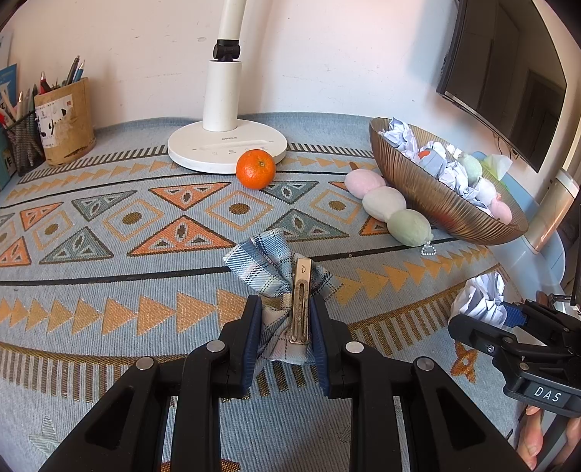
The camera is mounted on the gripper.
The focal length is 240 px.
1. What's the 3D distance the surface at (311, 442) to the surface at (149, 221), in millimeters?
202 millimeters.
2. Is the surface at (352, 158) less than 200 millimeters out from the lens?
No.
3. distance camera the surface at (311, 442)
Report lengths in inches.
3.5 inches.
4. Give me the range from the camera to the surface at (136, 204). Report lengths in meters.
0.188 meters.
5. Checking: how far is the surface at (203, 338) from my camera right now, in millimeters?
122 millimeters.
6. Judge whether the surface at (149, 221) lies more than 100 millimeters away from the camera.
Yes.
